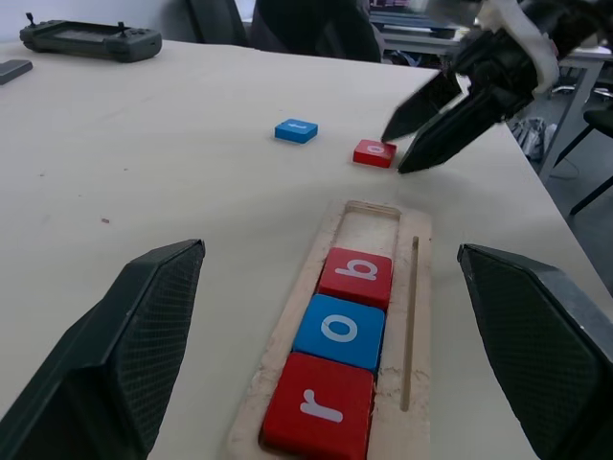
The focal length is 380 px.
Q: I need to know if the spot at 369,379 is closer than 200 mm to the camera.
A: Yes
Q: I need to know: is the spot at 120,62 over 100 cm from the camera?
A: No
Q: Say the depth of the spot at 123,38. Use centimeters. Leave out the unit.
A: 54.6
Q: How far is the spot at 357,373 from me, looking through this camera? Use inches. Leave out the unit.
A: 5.0
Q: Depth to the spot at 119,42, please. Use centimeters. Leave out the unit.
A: 53.5
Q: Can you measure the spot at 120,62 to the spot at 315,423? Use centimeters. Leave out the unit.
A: 61.6
